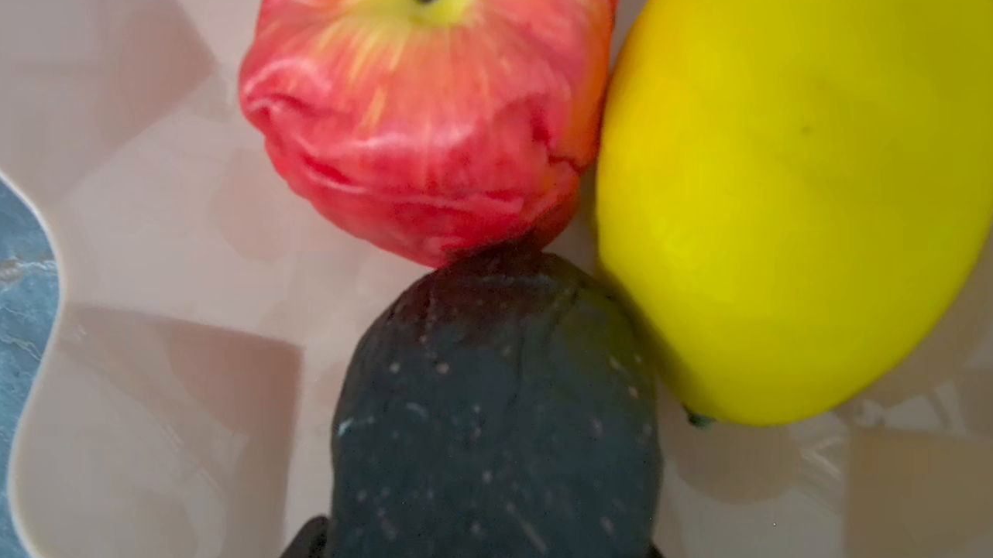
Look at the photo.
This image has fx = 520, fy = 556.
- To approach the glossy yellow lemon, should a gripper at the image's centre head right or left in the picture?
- Right.
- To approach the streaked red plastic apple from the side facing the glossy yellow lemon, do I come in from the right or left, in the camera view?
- Right.
